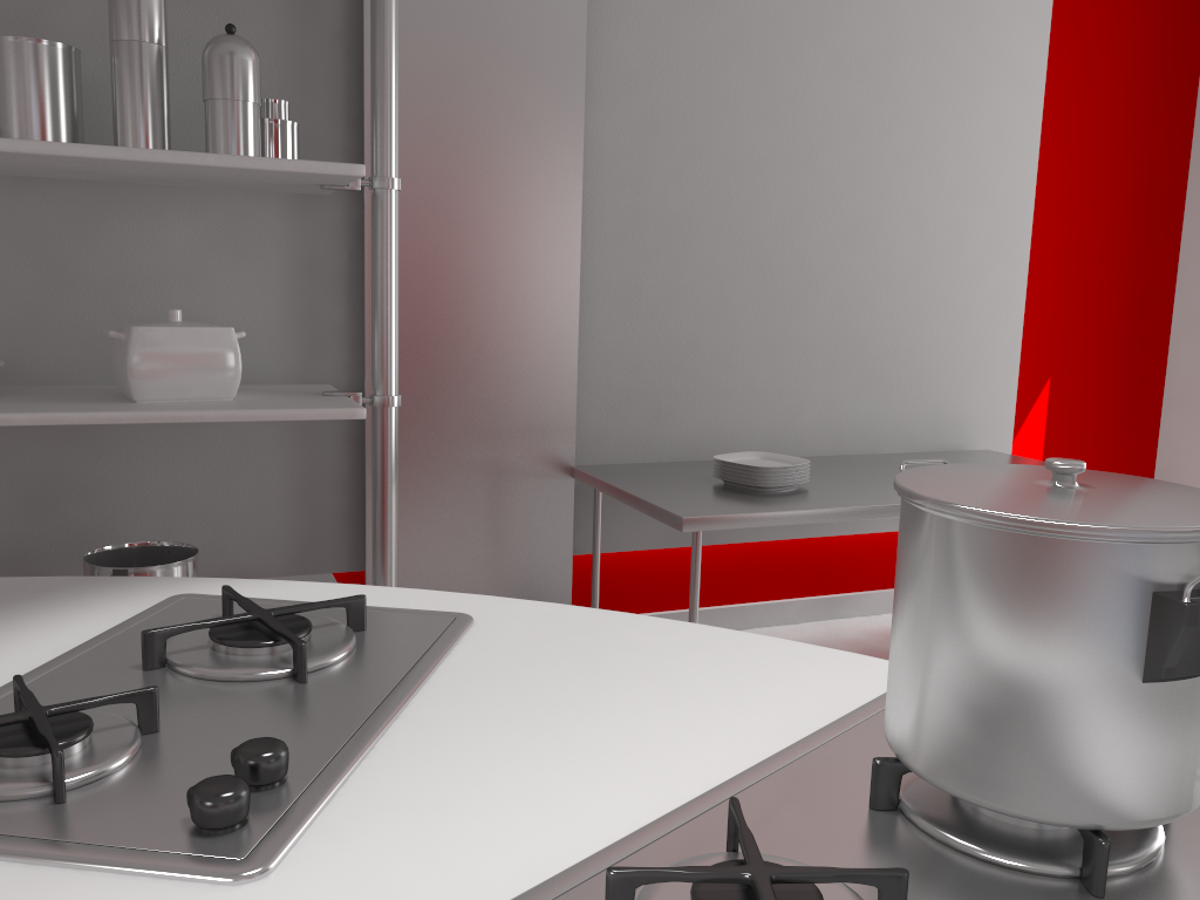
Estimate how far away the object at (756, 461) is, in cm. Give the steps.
Edges: (714, 456), (810, 462)
True size ≈ 25.9 cm
Size in pixels = sqrt((810 - 714)^2 + (462 - 456)^2) = 96 px
Focal length ≈ 1040 px
Depth = focal length * true size / size in pixels = 1040 * 25.9 / 96 = 280.6 cm
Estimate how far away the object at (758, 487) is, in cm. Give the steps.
Edges: (719, 480), (809, 480)
True size ≈ 24.1 cm
Size in pixels = 809 - 719 = 90 px
Depth = focal length * true size / size in pixels = 1040 * 24.1 / 90 = 278.5 cm
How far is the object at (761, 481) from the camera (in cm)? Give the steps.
Edges: (719, 479), (809, 479)
True size ≈ 24.3 cm
Size in pixels = 809 - 719 = 90 px
Depth = focal length * true size / size in pixels = 1040 * 24.3 / 90 = 280.8 cm
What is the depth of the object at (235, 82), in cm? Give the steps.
Edges: (229, 23), (234, 155)
True size ≈ 27.3 cm
Size in pixels = sqrt((234 - 229)^2 + (155 - 23)^2) = 132 px
Depth = focal length * true size / size in pixels = 1040 * 27.3 / 132 = 215.1 cm
